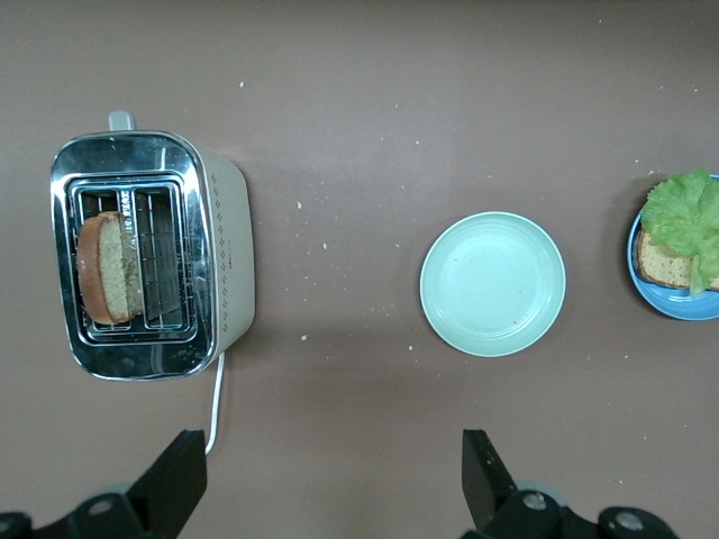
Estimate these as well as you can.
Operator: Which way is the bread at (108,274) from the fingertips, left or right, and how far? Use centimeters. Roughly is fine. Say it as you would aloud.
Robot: Left by twenty-two centimetres
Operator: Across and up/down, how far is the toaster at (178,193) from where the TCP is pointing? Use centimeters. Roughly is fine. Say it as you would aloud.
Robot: Left by seventeen centimetres, up by twelve centimetres
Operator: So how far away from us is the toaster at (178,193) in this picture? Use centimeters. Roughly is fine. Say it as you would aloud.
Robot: Forty-one centimetres
